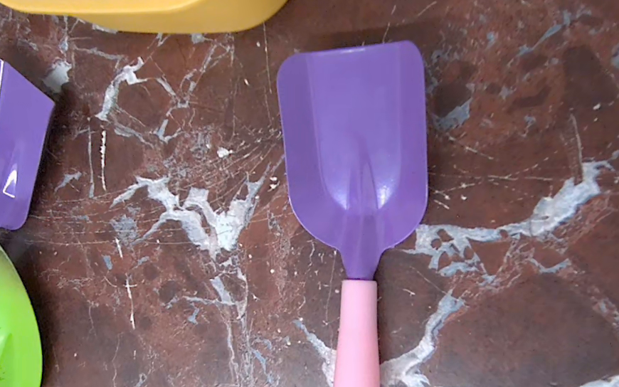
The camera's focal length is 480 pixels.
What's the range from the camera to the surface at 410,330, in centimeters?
23.3

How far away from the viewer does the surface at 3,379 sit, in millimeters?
314

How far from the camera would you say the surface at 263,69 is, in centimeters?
26.5

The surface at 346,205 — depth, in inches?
9.3

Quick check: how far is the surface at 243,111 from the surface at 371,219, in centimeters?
9.0

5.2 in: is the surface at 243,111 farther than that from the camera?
yes

